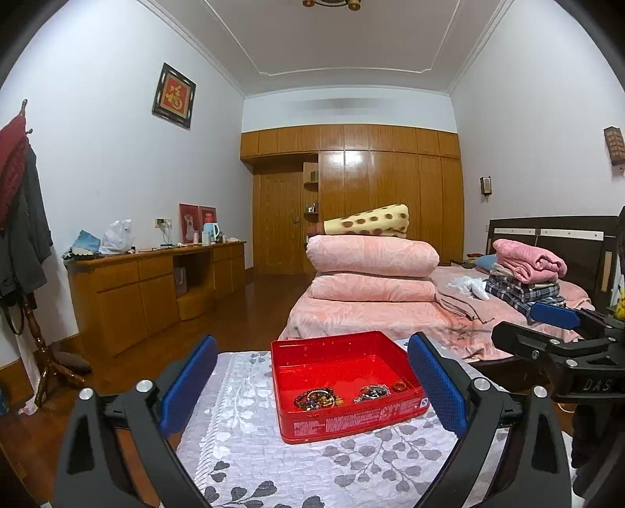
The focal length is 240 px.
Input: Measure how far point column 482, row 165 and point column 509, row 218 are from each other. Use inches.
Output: 38.5
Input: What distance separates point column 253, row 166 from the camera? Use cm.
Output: 406.9
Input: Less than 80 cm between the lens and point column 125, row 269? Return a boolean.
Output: False
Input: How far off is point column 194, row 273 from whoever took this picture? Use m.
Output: 2.270
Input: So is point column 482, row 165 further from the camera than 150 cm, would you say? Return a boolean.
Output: True
